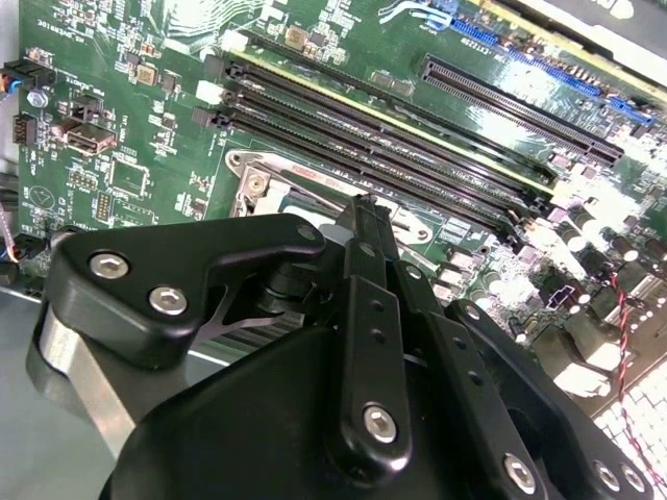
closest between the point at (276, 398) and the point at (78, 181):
point at (276, 398)
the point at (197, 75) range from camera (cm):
16.7
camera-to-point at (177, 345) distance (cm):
7.1
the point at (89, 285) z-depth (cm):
6.7
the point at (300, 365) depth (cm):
7.7
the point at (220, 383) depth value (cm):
6.6
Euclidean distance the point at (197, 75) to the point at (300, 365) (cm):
13.8
